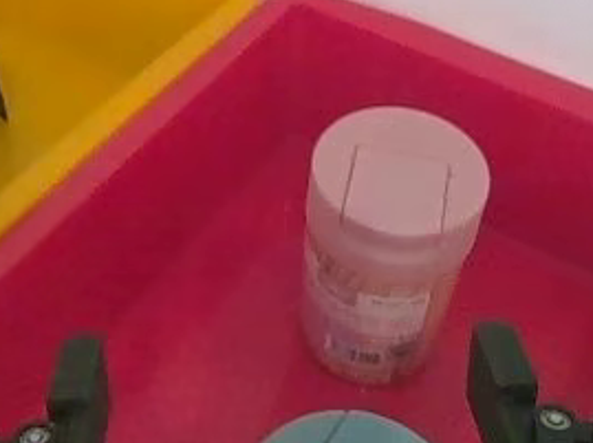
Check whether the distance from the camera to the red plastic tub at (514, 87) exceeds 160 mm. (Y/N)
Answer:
Y
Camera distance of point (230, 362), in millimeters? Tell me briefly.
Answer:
Close to 290 mm.
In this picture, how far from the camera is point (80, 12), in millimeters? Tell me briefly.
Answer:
Approximately 363 mm.
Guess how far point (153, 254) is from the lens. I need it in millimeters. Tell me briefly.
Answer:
Close to 294 mm.
